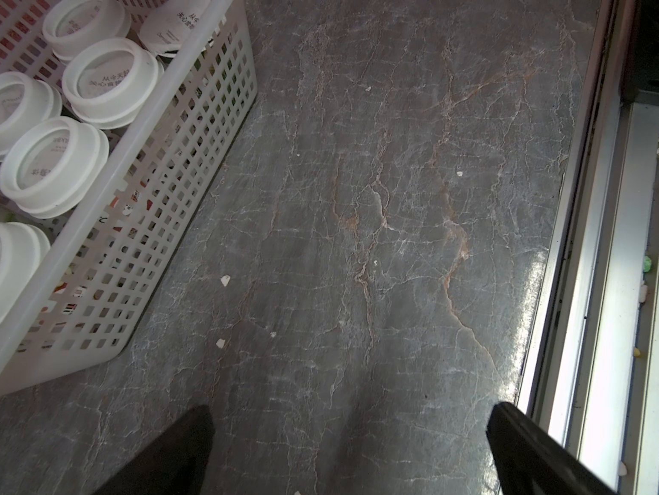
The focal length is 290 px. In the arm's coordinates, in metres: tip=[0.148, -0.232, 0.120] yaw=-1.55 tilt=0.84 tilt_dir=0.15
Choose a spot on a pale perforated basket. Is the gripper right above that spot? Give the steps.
Pale perforated basket: at (67, 327)
Where the gripper would land: (376, 392)
Error right in the picture ≈ -0.177 m
Error up in the picture ≈ 0.038 m
Picture right, in the arm's axes = (cos(yaw), sin(yaw)) = (cos(-1.55), sin(-1.55)) = (0.021, -1.000)
Picture up, in the arm's axes = (-sin(yaw), cos(yaw)) = (1.000, 0.021)
Move = error right × picture right + error up × picture up = -0.177 × (0.021, -1.000) + 0.038 × (1.000, 0.021) = (0.034, 0.178) m
New position = tip + move = (0.148, -0.232) + (0.034, 0.178) = (0.182, -0.054) m
Length of the move = √(0.034² + 0.178²) = 0.181 m
Lined up (within 0.02 m)? 0.181 ≥ 0.02, so no
